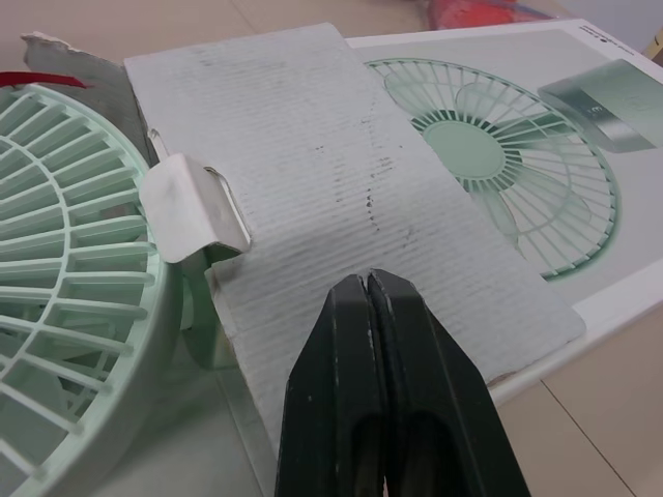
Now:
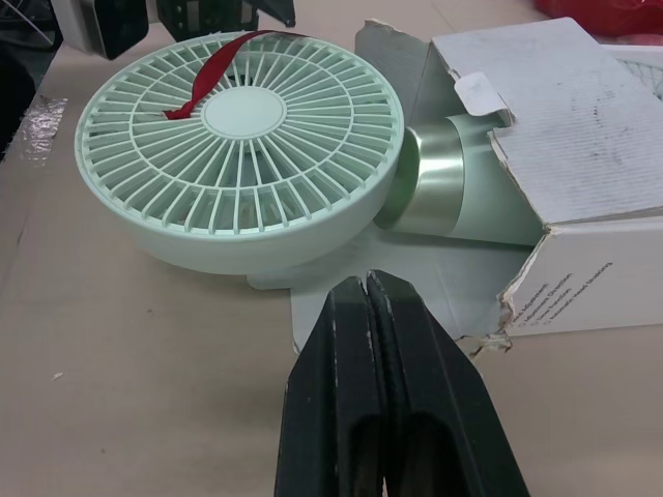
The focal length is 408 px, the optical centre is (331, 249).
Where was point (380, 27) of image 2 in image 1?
[49, 45]
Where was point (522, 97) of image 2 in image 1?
[263, 186]
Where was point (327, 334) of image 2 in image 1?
on the gripper
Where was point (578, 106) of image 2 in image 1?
[345, 191]
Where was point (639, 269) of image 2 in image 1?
hidden
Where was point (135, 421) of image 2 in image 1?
out of view
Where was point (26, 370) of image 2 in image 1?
out of view
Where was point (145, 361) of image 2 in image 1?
out of view
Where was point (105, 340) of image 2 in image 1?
out of view
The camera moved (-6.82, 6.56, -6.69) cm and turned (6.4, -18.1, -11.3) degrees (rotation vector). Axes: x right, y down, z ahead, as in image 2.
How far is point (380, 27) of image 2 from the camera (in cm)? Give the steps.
Same point in image 1: (49, 45)
Lens distortion: small
With the camera's turn undone = (49, 45) rotated by (-6.4, 18.1, 11.3) degrees = (249, 90)
Parallax in x = 249 − 380 = -131 px
Pixels from centre = 249 − 331 = -82 px
Depth = (focal length × move right − pixels from centre × move ahead) / parallax = (408 × (-6.82) − (-82) × (-6.69)) / (-131) = (-2782.56 − 548.58) / (-131) = -3331.14 / (-131) = 25.4 cm
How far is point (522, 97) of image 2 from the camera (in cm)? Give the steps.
Same point in image 1: (263, 186)
Lens distortion: small
With the camera's turn undone = (263, 186) rotated by (-6.4, 18.1, 11.3) degrees = (401, 233)
Parallax in y = 233 − 97 = 136 px
Pixels from centre = 233 − 249 = -16 px
Depth = (focal length × move down − pixels from centre × move ahead) / parallax = (408 × 6.56 − (-16) × (-6.69)) / 136 = (2676.48 − 107.04) / 136 = 2569.44 / 136 = 18.9 cm
